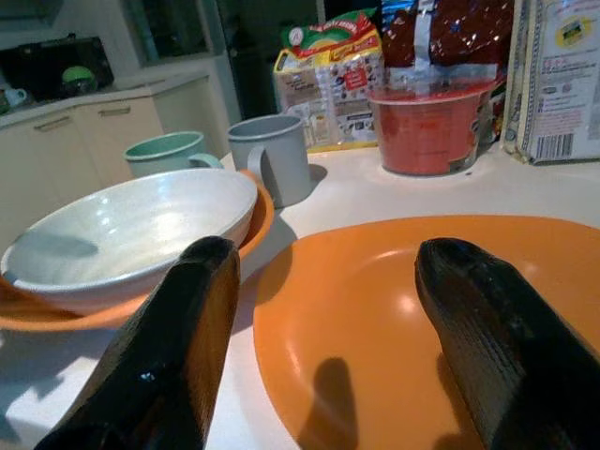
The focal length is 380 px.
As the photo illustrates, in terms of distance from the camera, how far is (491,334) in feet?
0.219

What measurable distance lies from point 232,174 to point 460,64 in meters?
0.306

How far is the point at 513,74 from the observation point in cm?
38.8

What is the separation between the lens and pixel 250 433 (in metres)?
0.179

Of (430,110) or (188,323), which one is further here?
(430,110)

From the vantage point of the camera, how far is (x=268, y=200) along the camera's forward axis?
10.50 inches

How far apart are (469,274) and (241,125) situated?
14.70 inches

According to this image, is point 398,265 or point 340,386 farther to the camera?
point 398,265

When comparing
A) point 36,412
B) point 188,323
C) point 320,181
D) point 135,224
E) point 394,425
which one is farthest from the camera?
point 320,181

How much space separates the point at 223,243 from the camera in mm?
95

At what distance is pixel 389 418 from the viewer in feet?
0.551

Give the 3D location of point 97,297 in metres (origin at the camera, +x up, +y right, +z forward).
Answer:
(-0.037, -0.097, 0.183)

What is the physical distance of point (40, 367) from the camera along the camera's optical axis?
0.247 metres

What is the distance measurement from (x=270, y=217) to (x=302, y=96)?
30.3 cm

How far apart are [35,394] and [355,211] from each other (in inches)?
10.86

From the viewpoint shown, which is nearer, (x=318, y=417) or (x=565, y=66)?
(x=318, y=417)

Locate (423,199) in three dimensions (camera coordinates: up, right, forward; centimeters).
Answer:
(2.1, 12.0, 36.5)

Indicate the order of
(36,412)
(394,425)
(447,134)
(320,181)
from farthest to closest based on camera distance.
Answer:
(320,181)
(447,134)
(36,412)
(394,425)

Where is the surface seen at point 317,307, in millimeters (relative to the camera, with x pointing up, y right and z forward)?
(-54, 12, 237)

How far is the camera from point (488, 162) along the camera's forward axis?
41.0 centimetres

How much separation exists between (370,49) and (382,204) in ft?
0.713

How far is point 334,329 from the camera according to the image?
221 millimetres

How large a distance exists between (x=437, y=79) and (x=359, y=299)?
32.8 centimetres
